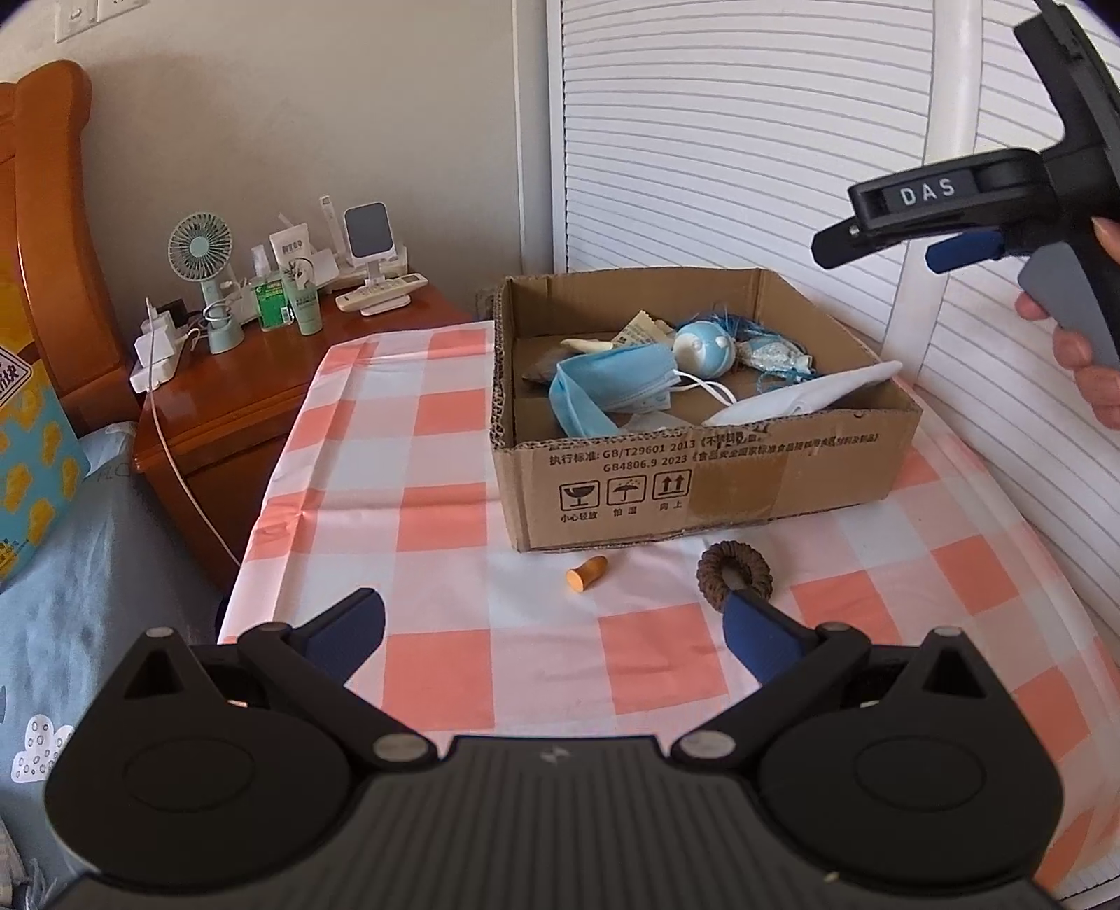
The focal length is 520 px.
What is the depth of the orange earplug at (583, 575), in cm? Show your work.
Physical span ≈ 2.5 cm
Endpoints: (568, 584), (608, 563)
Span in the image = sqrt((608 - 568)^2 + (584 - 563)^2) = 45 px
Distance = focal length * physical span / span in the image = 520 * 2.5 / 45 = 28.9 cm
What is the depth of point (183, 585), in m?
0.534
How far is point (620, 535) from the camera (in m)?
0.289
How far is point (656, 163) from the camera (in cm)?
70.0
